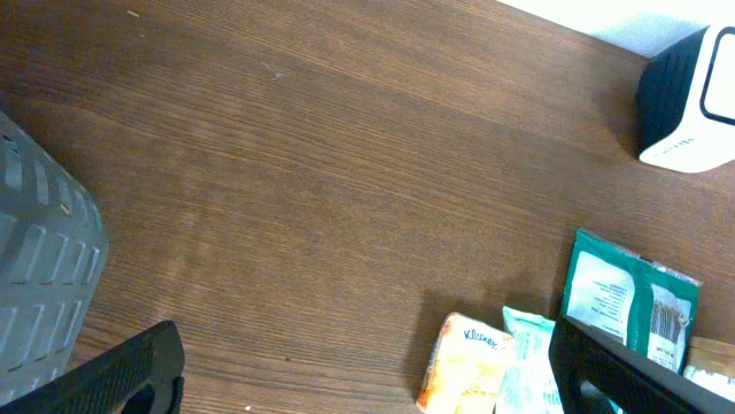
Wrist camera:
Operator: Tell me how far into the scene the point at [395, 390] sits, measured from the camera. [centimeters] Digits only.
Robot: 28.9
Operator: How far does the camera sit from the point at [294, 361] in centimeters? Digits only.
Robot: 27.7
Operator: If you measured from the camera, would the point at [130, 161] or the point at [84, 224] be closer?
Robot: point at [84, 224]
